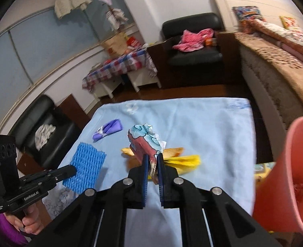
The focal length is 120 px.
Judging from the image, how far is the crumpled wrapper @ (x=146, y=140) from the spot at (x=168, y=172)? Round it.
2 inches
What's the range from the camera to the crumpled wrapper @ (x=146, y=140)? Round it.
6 inches
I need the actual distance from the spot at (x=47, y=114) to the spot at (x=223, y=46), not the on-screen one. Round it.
79 inches
